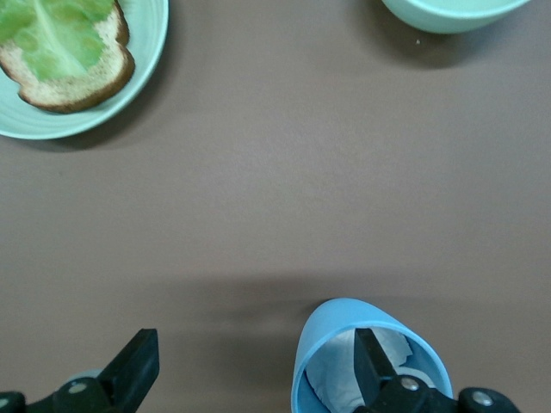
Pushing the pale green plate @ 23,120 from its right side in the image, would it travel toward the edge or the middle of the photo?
the edge
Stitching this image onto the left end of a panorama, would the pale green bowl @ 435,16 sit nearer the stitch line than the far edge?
yes
